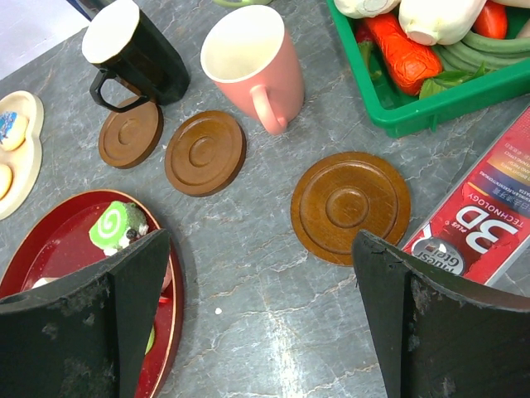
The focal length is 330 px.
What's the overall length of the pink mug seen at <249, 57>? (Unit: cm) 11.6
